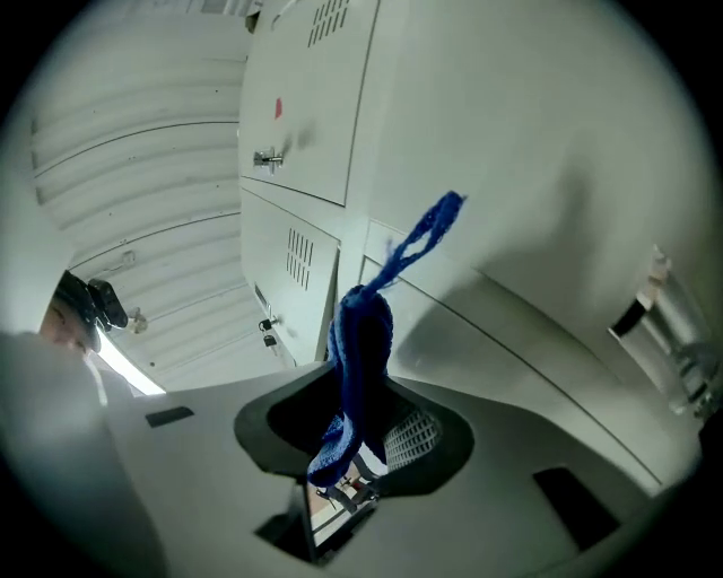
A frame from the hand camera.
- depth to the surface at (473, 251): 7.7cm.
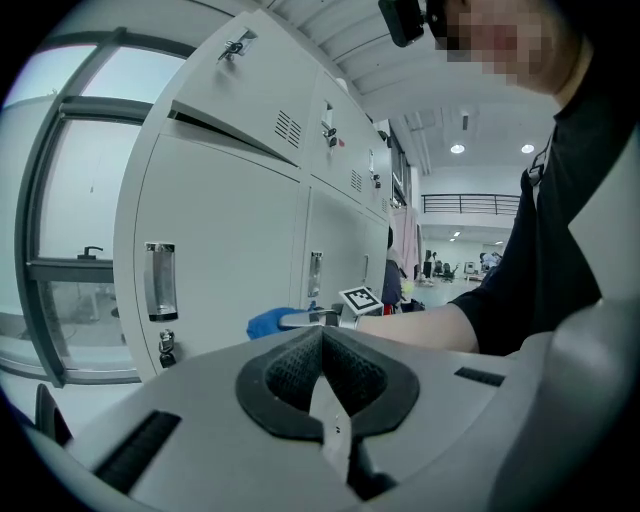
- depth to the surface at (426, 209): 455.5cm.
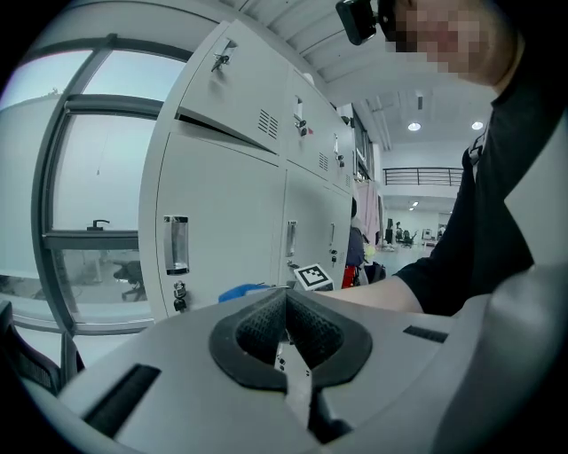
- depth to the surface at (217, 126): 21.1cm.
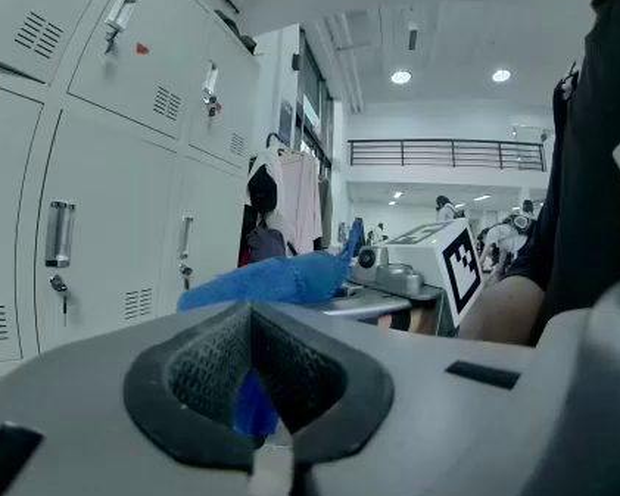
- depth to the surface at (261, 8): 94.3cm.
